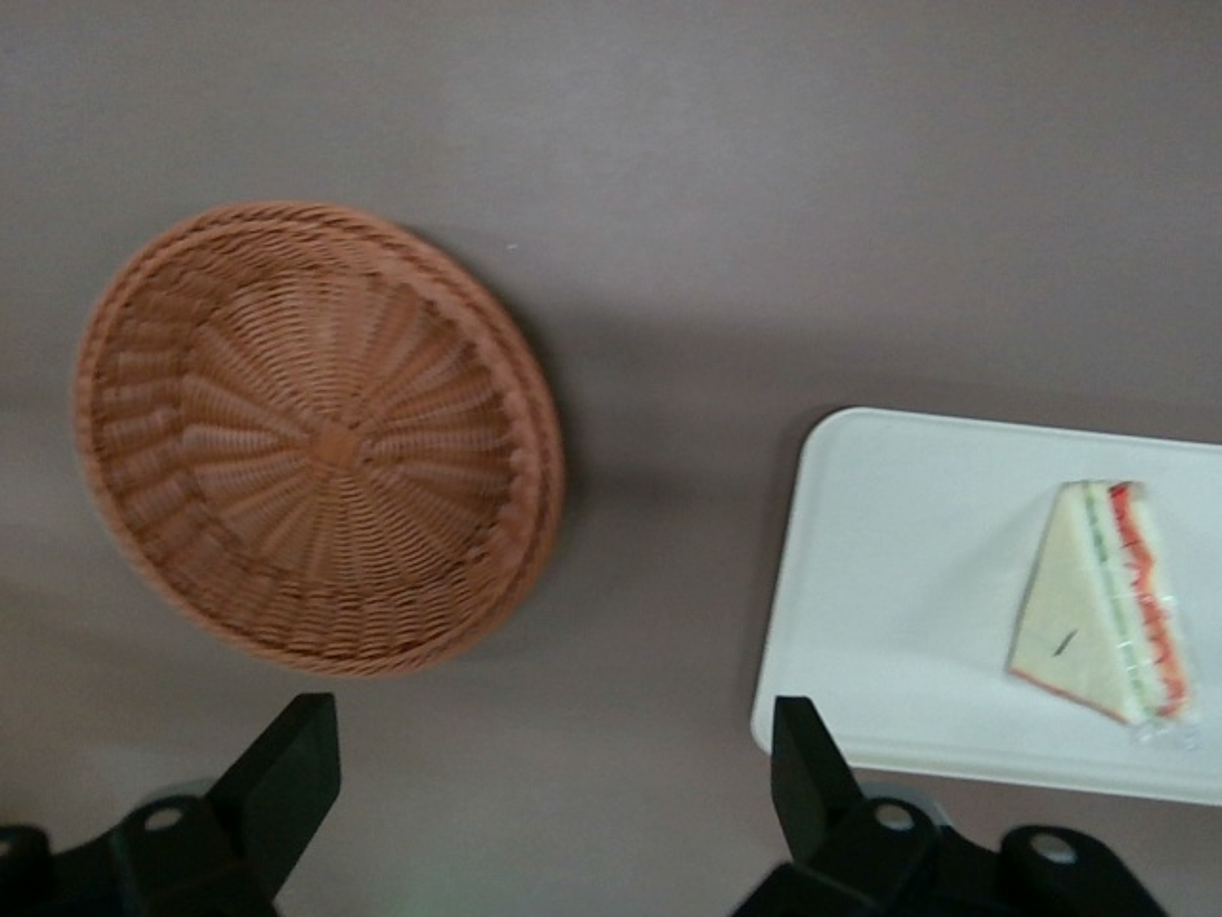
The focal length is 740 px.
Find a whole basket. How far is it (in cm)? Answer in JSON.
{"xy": [316, 461], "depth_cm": 47.7}
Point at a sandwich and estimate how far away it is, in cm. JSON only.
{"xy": [1108, 600], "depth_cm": 43.7}
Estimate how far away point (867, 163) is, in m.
0.418
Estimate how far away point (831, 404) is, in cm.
46.3
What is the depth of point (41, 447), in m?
0.499
